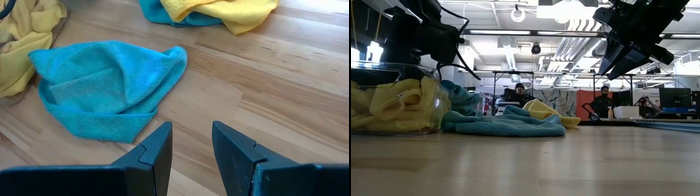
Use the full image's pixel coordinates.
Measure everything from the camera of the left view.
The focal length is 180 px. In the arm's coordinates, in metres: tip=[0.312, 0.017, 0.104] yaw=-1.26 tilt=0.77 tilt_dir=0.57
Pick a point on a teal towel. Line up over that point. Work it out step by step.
Teal towel: pixel (106, 86)
Spot straight below the gripper: (210, 147)
Error right in the picture ≈ -0.143 m
Error up in the picture ≈ 0.088 m
Picture right, in the arm's axes = (cos(yaw), sin(yaw)) = (cos(-1.26), sin(-1.26)) = (0.306, -0.952)
Picture up, in the arm's axes = (-sin(yaw), cos(yaw)) = (0.952, 0.306)
Move = error right × picture right + error up × picture up = -0.143 × (0.306, -0.952) + 0.088 × (0.952, 0.306) = (0.040, 0.163) m
New position = tip + move = (0.312, 0.017) + (0.040, 0.163) = (0.352, 0.180) m
Distance to move = √(0.040² + 0.163²) = 0.168 m
Lined up already (within 0.02 m)? 0.168 ≥ 0.02, so no
